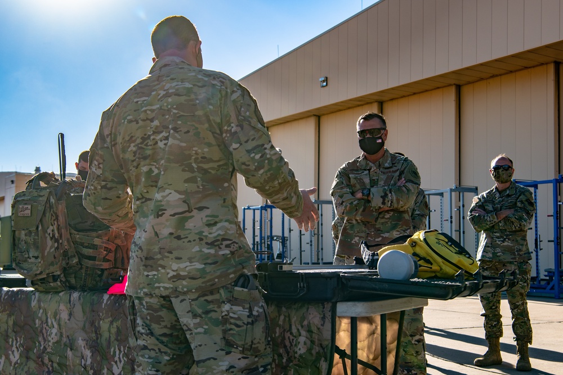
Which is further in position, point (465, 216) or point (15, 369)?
point (465, 216)

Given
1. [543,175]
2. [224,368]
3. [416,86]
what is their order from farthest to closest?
[416,86] → [543,175] → [224,368]

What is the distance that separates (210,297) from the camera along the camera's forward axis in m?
2.06

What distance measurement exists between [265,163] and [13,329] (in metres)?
2.33

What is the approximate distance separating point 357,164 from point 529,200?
2.46 metres

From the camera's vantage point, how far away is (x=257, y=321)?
2061mm

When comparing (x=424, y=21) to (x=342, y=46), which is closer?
(x=424, y=21)

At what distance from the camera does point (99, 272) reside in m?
3.47

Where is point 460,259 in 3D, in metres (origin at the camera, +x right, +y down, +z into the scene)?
(0.78, 0.31, 2.45)

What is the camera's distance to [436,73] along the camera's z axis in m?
15.0

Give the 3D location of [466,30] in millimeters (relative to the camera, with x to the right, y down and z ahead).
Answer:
(4701, -4007, 14328)

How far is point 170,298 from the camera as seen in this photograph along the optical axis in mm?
2092

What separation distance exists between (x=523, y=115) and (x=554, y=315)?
21.6 ft

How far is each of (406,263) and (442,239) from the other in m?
0.44

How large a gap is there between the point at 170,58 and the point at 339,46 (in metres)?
17.3

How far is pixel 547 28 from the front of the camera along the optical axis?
12266 mm

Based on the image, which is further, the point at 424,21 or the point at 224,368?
the point at 424,21

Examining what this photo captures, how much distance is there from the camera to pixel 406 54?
16078 mm

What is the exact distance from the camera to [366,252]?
11.0 ft

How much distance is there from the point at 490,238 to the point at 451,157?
32.5ft

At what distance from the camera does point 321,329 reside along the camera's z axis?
2.40 m

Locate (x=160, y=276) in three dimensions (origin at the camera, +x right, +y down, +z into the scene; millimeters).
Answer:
(-447, 328, 2078)

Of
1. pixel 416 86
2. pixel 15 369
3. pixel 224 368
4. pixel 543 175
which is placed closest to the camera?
pixel 224 368
